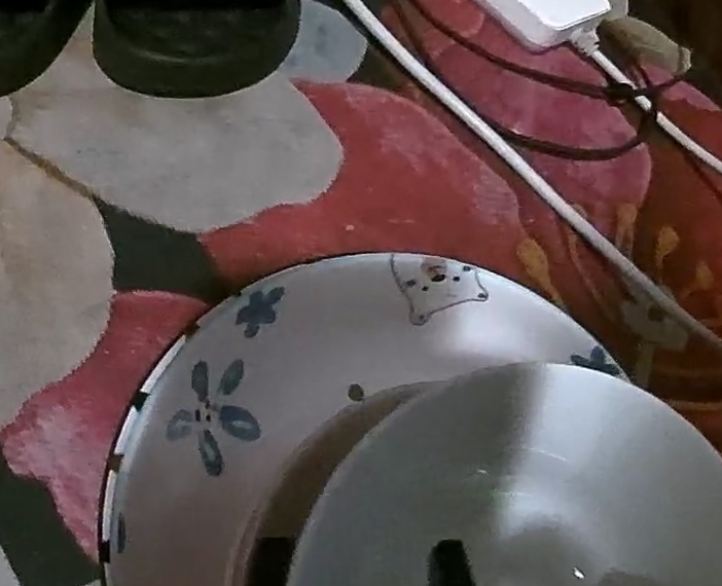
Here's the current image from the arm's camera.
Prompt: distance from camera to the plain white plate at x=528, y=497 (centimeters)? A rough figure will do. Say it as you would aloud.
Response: fourteen centimetres

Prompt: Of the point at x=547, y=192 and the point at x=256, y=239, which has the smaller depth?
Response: the point at x=256, y=239

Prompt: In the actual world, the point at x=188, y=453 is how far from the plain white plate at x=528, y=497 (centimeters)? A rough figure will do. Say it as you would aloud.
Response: ten centimetres

